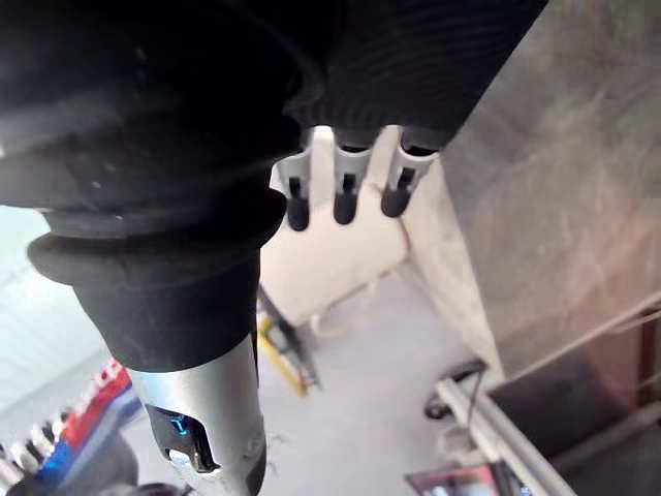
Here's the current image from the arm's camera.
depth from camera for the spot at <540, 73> 14.7 cm.
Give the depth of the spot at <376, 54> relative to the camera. 6.5 cm.
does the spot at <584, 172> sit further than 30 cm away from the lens No.
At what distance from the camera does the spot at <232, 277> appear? 6.1 cm.
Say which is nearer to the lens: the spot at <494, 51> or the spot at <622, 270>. The spot at <494, 51>.
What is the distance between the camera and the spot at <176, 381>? 6.7 cm.
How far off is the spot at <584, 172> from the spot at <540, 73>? 6.7 cm.
